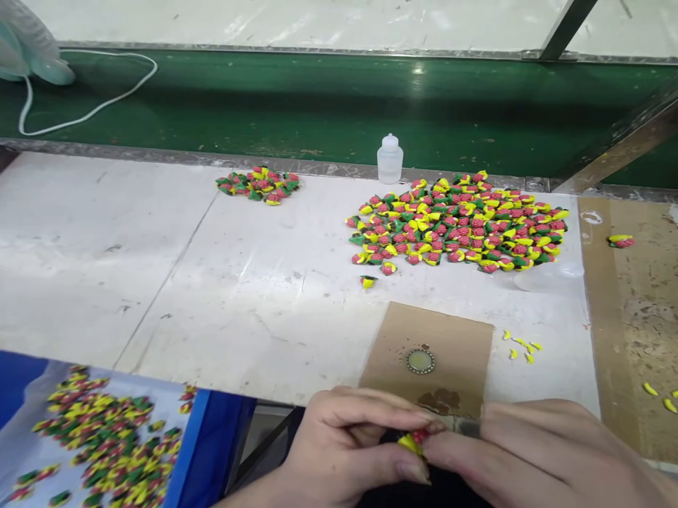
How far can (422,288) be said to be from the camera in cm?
26.8

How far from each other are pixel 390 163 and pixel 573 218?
27.7 centimetres

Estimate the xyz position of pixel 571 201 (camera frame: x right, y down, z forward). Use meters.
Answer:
(0.334, -0.101, 0.261)

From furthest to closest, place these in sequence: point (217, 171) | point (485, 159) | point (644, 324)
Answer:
point (217, 171), point (485, 159), point (644, 324)

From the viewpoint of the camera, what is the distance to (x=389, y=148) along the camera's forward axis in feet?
0.896

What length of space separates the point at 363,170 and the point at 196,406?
563 millimetres

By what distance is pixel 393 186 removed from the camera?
1.105ft

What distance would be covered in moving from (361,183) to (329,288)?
0.730 feet

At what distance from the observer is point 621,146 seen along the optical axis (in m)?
0.180

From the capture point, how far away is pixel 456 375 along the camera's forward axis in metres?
0.217

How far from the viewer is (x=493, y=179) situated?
11.95 inches

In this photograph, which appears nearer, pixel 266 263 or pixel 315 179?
pixel 266 263

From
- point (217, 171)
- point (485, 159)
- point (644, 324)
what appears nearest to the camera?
point (644, 324)

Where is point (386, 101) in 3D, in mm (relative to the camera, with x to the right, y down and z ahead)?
(92, -387, 415)

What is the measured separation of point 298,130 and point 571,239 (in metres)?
0.513

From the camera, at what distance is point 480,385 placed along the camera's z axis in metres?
0.210

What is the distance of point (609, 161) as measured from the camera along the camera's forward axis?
0.199 meters

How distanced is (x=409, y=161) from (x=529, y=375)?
0.425 m

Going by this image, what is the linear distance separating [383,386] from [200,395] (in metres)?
0.324

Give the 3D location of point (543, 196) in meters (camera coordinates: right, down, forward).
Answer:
(0.301, -0.113, 0.275)

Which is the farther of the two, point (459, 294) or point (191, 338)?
point (191, 338)

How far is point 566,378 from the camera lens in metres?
0.195

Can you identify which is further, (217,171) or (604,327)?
(217,171)
